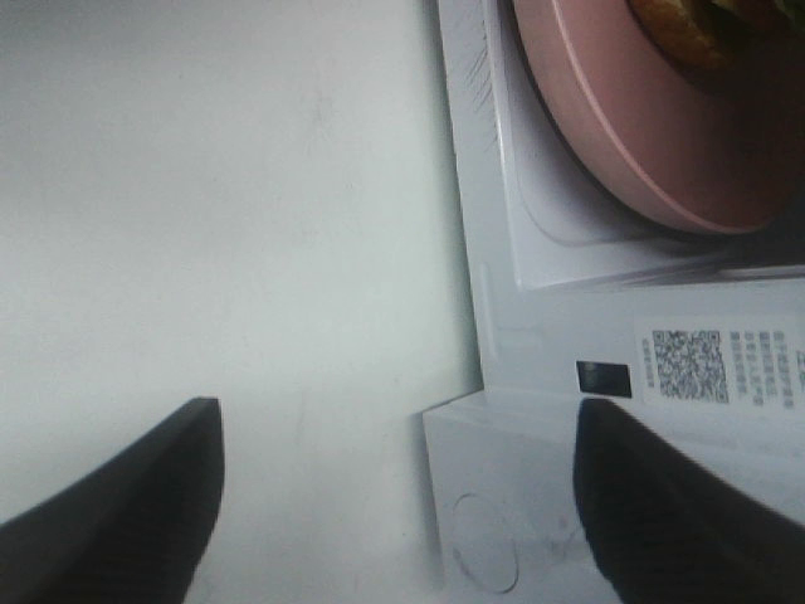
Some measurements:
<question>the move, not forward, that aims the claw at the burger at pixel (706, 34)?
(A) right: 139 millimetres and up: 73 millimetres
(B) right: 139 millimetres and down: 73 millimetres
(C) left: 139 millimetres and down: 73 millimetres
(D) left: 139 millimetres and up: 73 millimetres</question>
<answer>A</answer>
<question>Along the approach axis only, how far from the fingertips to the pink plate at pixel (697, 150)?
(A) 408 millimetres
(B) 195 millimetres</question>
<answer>B</answer>
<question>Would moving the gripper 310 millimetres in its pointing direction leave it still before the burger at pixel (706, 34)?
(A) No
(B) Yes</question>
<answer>A</answer>
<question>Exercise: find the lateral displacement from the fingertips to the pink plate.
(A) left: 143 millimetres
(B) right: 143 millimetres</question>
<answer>B</answer>
